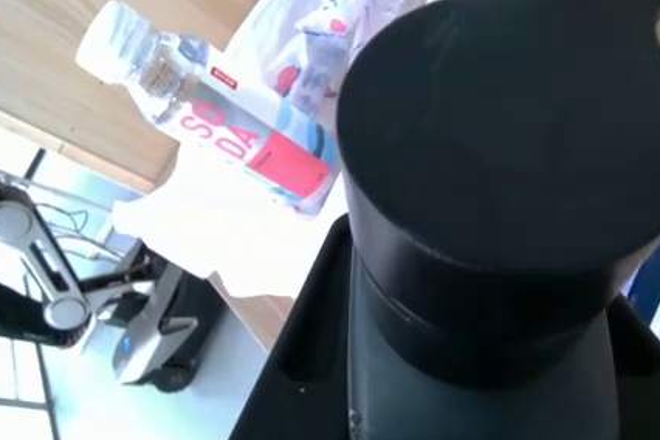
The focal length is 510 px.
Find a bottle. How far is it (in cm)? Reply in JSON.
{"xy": [219, 112], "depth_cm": 28.4}
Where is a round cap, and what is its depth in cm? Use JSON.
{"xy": [118, 28], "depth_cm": 24.9}
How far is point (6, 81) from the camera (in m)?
0.549
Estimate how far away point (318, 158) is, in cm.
33.2
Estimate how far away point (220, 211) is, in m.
0.347
